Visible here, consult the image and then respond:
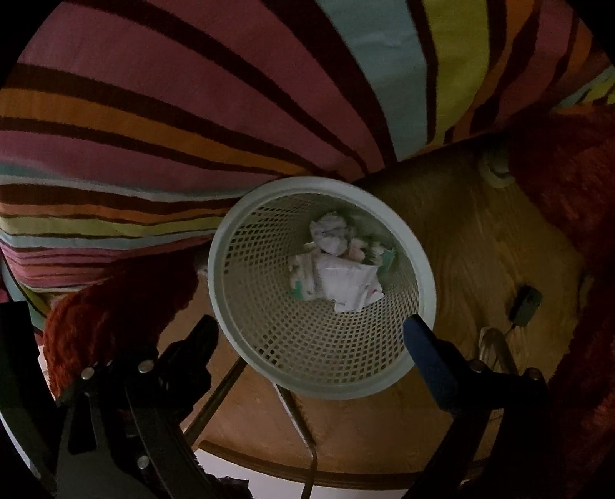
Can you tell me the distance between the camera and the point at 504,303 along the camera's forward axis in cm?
33.9

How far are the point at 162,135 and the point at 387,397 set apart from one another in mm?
603

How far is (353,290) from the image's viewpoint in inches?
14.14

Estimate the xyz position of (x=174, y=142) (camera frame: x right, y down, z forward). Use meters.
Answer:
(-0.067, -0.053, 0.091)

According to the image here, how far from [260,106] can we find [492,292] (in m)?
0.47

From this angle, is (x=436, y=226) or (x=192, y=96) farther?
(x=436, y=226)

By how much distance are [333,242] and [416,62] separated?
0.970ft

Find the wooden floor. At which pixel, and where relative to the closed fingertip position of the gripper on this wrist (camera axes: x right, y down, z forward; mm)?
[481,250], offset (298, -39, 214)

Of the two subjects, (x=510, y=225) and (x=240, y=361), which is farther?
(x=240, y=361)

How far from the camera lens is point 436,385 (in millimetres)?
72

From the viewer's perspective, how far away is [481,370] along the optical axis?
62 millimetres

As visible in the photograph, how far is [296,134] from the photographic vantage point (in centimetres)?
12.3

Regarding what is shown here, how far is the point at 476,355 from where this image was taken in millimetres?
375

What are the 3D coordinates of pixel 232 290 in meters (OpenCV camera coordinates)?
(-0.101, 0.050, 0.286)

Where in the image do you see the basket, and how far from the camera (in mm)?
[231, 307], 281 mm

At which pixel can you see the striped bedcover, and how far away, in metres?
[192, 115], 0.080 metres

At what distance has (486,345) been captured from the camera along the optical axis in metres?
0.34

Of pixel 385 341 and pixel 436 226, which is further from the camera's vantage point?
pixel 436 226

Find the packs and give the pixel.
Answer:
(304, 280)

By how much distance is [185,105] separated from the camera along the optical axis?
72 millimetres

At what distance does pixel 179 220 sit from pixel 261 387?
22.90 inches
